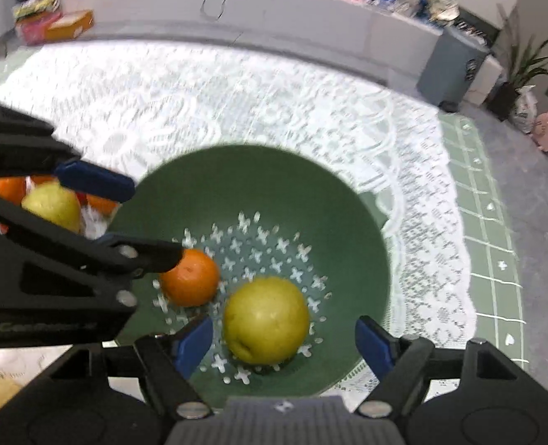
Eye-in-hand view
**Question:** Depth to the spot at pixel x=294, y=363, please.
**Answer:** 22.6 centimetres.

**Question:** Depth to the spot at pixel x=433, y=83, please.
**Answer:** 129.0 centimetres.

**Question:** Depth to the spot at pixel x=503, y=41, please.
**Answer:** 123.0 centimetres.

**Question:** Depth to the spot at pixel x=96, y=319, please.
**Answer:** 8.4 centimetres.

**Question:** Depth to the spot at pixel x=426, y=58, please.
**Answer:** 135.3 centimetres.

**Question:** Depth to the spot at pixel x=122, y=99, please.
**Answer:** 40.0 centimetres.

